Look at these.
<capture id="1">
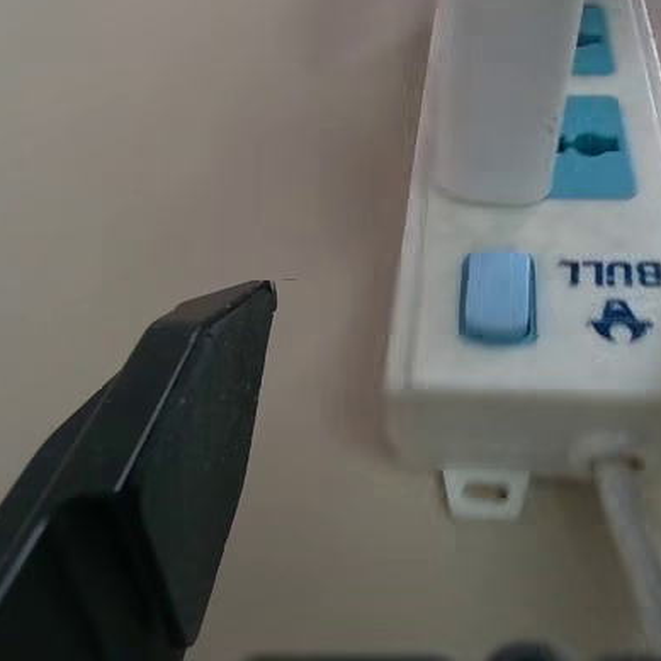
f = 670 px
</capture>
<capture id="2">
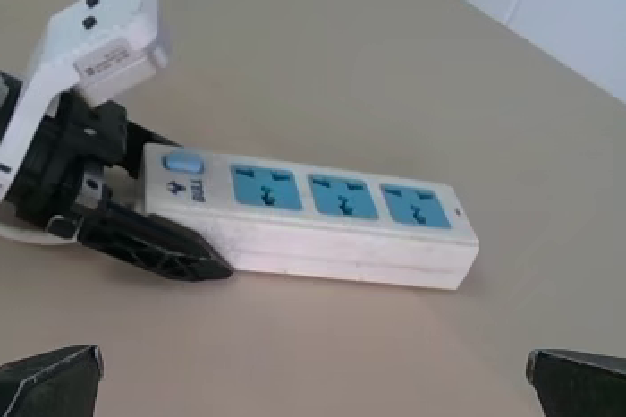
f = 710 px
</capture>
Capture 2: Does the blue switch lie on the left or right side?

left

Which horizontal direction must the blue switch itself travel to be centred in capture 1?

left

